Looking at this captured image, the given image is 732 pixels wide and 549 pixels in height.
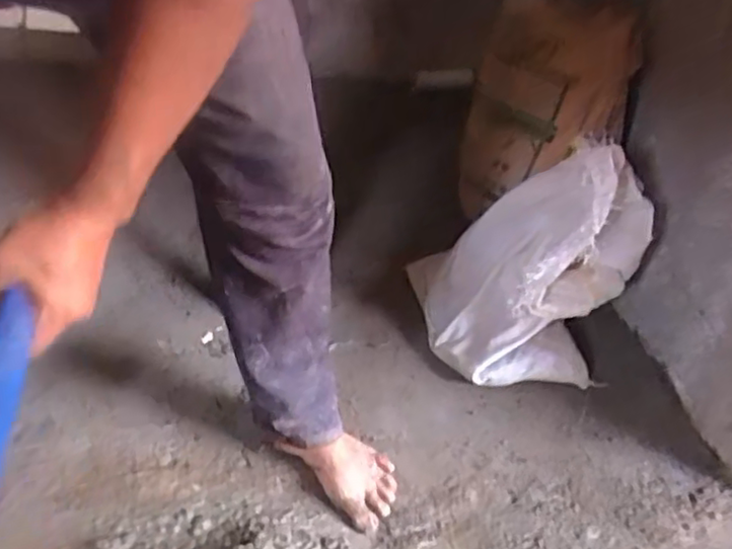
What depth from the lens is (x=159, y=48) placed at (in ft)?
1.474

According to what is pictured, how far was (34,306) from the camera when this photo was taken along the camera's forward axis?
49.9 cm

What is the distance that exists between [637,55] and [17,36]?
46.62 inches

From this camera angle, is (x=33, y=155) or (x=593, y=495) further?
(x=33, y=155)

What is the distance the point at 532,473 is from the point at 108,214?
2.284 ft

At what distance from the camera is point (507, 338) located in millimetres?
1076

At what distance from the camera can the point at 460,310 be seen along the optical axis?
1.099 meters

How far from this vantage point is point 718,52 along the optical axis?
938 millimetres

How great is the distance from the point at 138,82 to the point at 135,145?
0.152ft

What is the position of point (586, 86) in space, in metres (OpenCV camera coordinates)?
(0.349, -0.297, 1.078)

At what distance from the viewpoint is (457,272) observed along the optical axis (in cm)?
113.5

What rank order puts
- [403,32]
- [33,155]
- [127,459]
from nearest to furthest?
1. [127,459]
2. [33,155]
3. [403,32]

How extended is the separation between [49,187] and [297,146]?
0.967 meters

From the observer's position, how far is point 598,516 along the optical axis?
919mm

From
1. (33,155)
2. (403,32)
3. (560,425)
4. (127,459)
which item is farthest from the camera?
(403,32)

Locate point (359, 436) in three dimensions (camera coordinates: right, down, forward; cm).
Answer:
(-1.0, 23.9, 100.6)

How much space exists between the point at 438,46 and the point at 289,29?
1061 mm

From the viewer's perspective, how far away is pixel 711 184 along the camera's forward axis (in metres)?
0.958

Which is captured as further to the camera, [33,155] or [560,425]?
[33,155]

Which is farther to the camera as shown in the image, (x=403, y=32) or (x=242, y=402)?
(x=403, y=32)

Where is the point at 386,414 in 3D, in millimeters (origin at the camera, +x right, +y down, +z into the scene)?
(32, 213, 1034)

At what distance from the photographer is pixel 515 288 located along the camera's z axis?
1.028 m

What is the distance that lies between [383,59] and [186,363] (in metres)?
0.926
